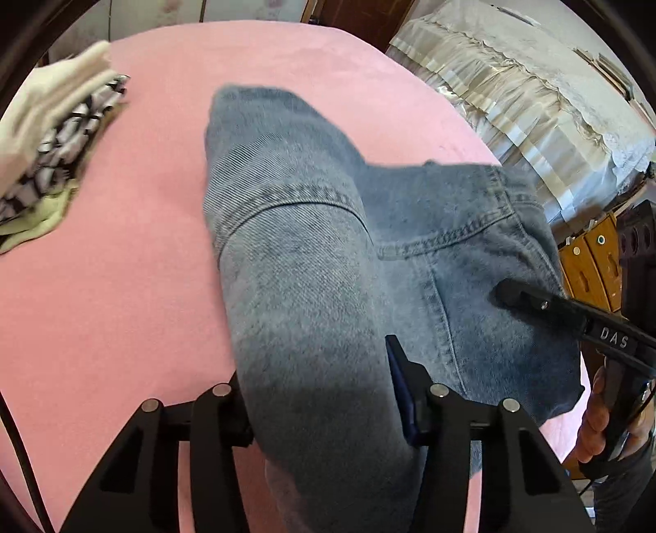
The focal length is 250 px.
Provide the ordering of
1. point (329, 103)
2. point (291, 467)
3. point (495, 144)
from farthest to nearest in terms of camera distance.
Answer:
point (495, 144), point (329, 103), point (291, 467)

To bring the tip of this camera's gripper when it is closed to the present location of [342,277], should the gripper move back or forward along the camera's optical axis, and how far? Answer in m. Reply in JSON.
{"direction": "back", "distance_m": 0.034}

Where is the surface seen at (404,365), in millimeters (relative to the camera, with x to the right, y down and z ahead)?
(31, 34, 93)

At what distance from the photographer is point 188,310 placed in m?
0.158

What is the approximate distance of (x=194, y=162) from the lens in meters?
0.210

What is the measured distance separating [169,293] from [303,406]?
14.1cm

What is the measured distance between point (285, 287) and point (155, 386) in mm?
127

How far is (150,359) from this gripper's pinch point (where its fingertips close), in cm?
12.2

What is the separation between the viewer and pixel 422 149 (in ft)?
1.101

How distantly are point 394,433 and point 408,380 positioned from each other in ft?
0.068

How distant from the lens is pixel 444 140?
0.378 metres

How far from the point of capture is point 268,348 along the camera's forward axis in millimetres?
80

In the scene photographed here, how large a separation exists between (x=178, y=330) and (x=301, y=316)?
117 mm

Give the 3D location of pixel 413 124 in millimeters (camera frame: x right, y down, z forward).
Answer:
(155, -274, 369)

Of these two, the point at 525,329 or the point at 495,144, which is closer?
the point at 525,329

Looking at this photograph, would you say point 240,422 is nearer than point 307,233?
Yes

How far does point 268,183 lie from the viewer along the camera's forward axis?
11.0 cm

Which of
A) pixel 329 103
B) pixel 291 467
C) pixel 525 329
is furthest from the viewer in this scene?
pixel 329 103

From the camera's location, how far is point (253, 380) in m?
0.077

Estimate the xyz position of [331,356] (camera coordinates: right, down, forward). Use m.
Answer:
(0.001, 0.025, 0.079)

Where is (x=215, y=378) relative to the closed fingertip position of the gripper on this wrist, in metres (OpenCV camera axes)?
(-0.073, 0.031, 0.014)

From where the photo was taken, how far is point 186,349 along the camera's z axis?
0.147 meters

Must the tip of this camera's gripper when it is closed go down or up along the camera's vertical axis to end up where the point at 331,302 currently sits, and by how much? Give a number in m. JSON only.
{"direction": "up", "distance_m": 0.026}

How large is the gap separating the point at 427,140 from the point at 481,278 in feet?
0.995

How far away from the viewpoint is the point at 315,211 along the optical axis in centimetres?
10.6

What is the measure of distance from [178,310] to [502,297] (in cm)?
23.0
